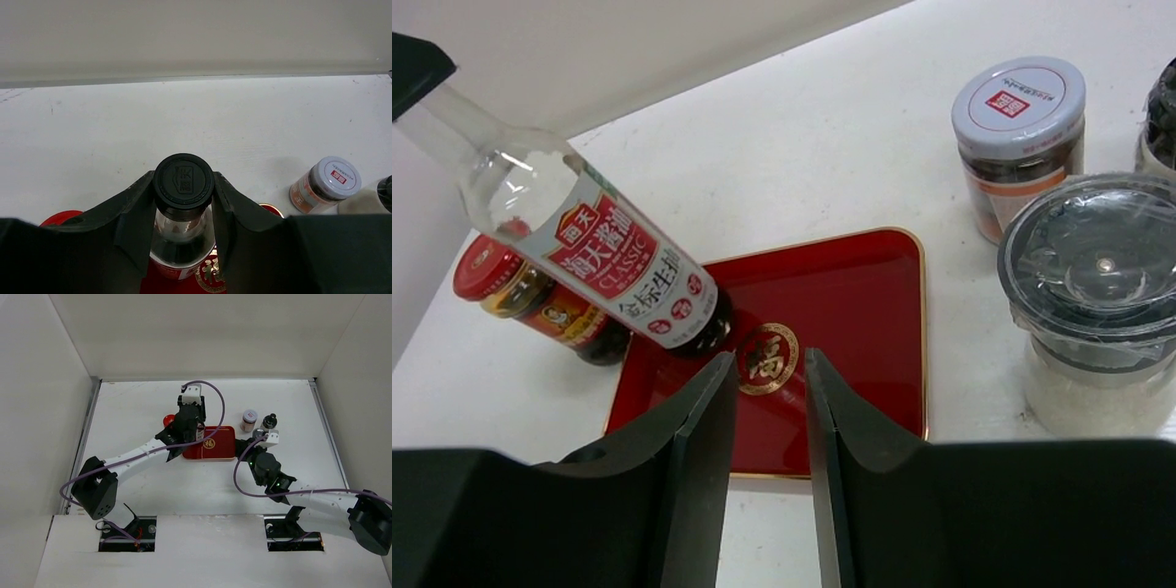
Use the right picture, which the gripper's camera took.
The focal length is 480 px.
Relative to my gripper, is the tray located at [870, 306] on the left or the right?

right

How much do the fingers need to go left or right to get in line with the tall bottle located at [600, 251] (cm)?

10.1 cm left

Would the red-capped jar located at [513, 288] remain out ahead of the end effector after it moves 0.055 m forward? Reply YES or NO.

YES

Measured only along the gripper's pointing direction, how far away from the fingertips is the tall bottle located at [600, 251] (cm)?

11.9 cm

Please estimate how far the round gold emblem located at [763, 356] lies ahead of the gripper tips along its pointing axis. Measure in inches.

4.4 in

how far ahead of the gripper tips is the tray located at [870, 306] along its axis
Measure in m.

0.125 m

